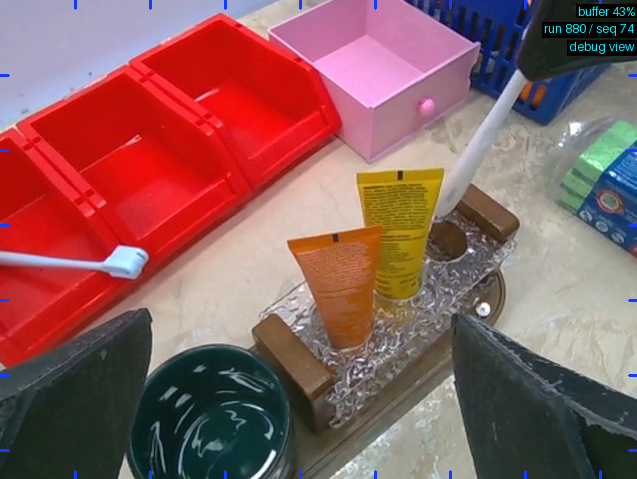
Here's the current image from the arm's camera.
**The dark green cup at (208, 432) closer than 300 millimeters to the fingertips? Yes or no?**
yes

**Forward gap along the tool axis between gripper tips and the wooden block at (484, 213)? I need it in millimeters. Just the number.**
171

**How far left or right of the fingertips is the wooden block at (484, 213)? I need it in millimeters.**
118 right

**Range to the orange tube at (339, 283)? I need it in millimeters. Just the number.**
273

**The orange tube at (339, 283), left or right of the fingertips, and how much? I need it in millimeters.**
15 right

